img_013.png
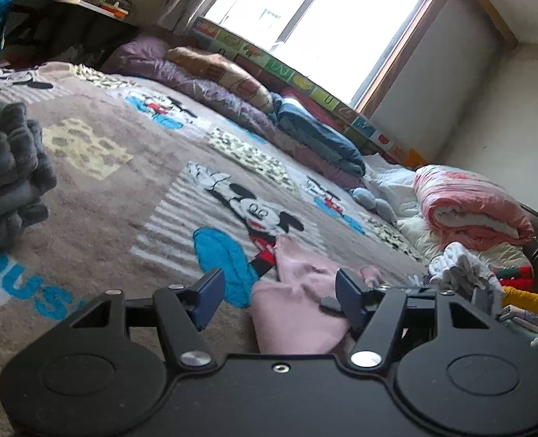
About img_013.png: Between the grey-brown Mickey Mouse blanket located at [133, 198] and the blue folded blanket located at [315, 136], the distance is 1158mm.
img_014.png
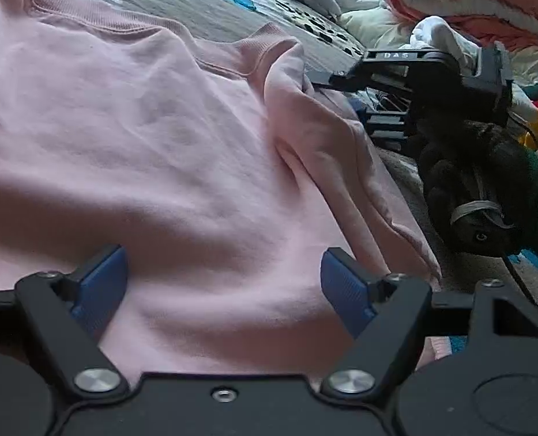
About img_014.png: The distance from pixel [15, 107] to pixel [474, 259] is 361mm.
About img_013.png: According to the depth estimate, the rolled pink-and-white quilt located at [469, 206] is 995mm from the camera.
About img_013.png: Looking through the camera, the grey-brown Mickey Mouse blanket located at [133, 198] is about 315mm away.
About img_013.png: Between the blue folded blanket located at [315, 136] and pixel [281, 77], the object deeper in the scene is pixel [281, 77].
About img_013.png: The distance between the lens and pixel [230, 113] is 1197mm.
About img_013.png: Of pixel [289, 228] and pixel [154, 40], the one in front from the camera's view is pixel [289, 228].
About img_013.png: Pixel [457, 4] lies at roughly 1396mm from the camera.
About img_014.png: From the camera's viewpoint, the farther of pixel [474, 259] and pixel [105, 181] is pixel [474, 259].
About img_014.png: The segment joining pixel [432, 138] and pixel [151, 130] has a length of 215mm.
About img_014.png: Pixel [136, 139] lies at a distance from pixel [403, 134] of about 234mm.
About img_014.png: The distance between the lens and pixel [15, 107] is 158mm.
